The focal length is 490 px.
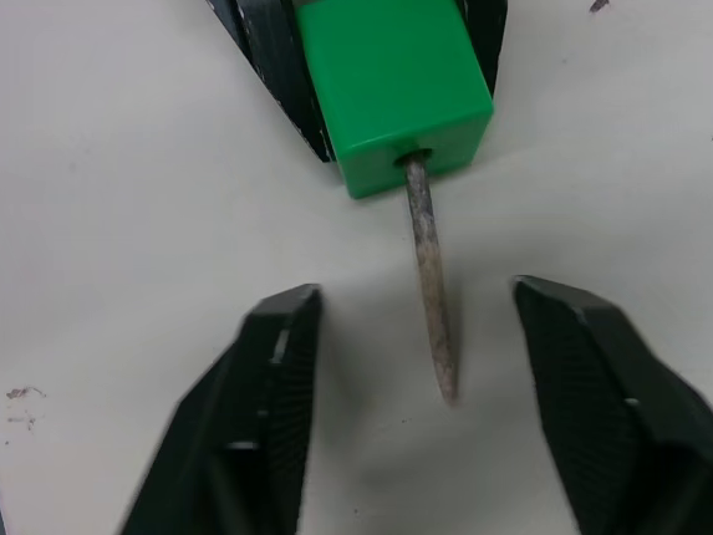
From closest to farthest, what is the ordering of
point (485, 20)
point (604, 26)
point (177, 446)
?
1. point (177, 446)
2. point (485, 20)
3. point (604, 26)

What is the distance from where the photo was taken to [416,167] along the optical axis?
3.65 inches

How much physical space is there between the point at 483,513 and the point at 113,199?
3.88 inches

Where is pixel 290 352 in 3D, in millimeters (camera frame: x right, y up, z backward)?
(-11, -14, -82)

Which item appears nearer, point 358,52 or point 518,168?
point 358,52

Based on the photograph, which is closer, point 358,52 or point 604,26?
point 358,52

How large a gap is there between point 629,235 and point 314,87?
0.235 feet

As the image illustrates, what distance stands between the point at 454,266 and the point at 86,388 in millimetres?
79

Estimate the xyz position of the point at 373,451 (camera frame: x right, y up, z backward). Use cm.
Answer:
(0.3, -3.5, -9.4)

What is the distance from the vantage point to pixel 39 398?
0.100m

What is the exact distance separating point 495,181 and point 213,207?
0.061 metres

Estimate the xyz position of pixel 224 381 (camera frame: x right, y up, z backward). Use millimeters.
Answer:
(-19, -16, -71)

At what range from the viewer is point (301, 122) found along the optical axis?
0.092m

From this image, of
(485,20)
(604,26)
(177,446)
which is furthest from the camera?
(604,26)

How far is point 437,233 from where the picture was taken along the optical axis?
0.103 meters

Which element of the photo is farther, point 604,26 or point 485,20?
point 604,26

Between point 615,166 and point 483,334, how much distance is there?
1.88 inches

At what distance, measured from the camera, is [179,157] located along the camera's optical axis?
109 millimetres

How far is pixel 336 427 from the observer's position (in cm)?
9.5

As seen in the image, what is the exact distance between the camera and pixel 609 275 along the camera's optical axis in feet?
0.323

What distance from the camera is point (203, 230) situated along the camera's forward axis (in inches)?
4.13

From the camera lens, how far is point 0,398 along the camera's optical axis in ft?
0.330
